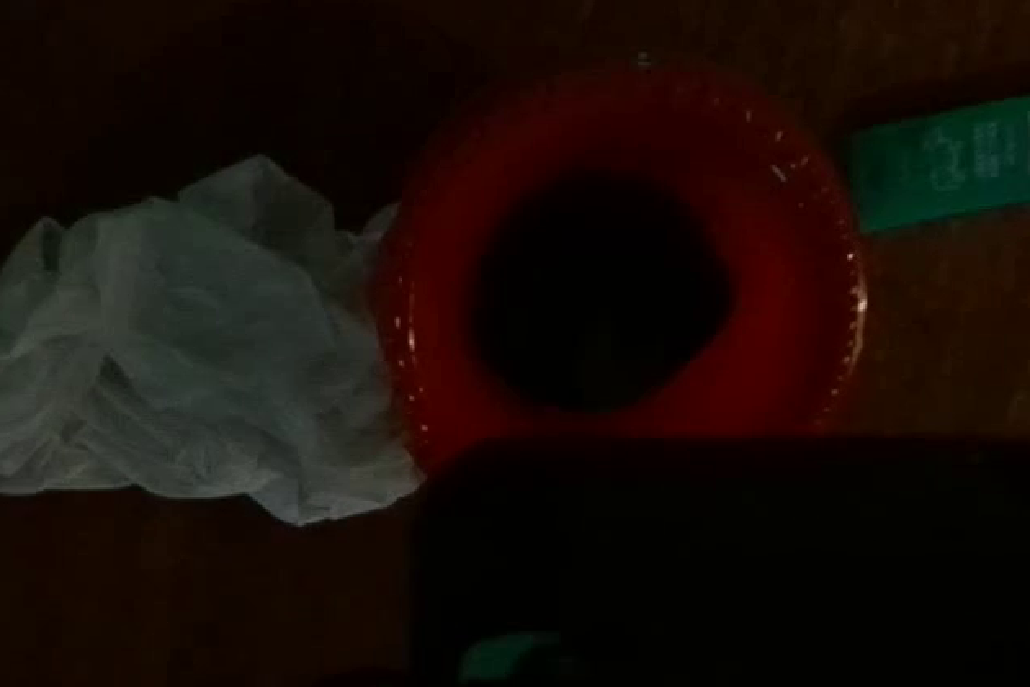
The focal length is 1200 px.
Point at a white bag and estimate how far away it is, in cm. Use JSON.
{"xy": [174, 377], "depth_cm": 38.3}
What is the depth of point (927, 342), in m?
0.416
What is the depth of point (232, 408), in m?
0.388
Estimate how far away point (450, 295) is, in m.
0.371
